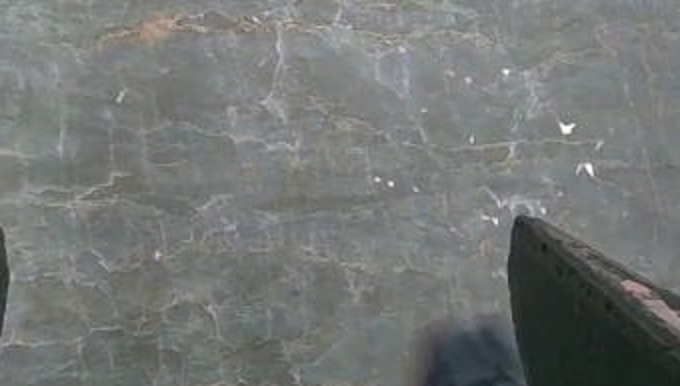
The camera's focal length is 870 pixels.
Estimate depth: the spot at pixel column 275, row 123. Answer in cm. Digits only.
40.4
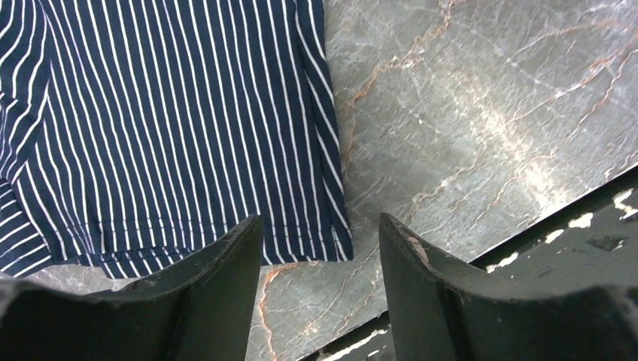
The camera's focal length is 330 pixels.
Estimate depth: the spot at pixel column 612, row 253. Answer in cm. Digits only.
13.6
